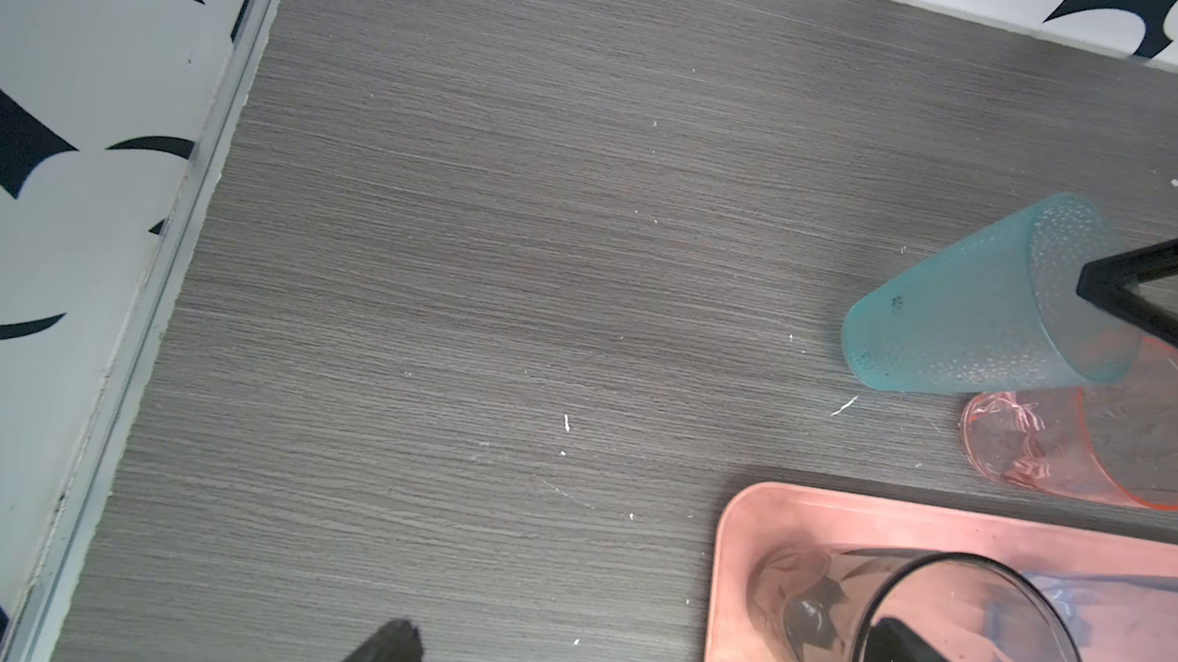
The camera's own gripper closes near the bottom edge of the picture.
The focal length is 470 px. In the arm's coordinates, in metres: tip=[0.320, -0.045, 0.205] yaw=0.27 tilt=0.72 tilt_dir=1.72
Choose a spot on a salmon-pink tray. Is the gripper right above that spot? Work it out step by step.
Salmon-pink tray: pixel (772, 515)
Spot straight below the gripper: (600, 558)
Error right in the picture ≈ 0.107 m
Error up in the picture ≈ 0.023 m
Picture right, in the arm's axes = (cos(yaw), sin(yaw)) = (cos(0.27), sin(0.27)) = (0.964, 0.267)
Picture up, in the arm's axes = (-sin(yaw), cos(yaw)) = (-0.267, 0.964)
Move = error right × picture right + error up × picture up = 0.107 × (0.964, 0.267) + 0.023 × (-0.267, 0.964) = (0.097, 0.051) m
Target = tip + move = (0.320, -0.045) + (0.097, 0.051) = (0.417, 0.006) m
Length of the move = √(0.097² + 0.051²) = 0.110 m
Lined up (within 0.02 m)? 0.110 ≥ 0.02, so no
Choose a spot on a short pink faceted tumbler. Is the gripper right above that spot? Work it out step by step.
Short pink faceted tumbler: pixel (1063, 451)
Spot straight below the gripper: (600, 558)
Error right in the picture ≈ 0.239 m
Error up in the picture ≈ 0.053 m
Picture right, in the arm's axes = (cos(yaw), sin(yaw)) = (cos(0.27), sin(0.27)) = (0.964, 0.267)
Picture up, in the arm's axes = (-sin(yaw), cos(yaw)) = (-0.267, 0.964)
Move = error right × picture right + error up × picture up = 0.239 × (0.964, 0.267) + 0.053 × (-0.267, 0.964) = (0.216, 0.115) m
Target = tip + move = (0.320, -0.045) + (0.216, 0.115) = (0.536, 0.070) m
Length of the move = √(0.216² + 0.115²) = 0.245 m
Lined up (within 0.02 m)? 0.245 ≥ 0.02, so no
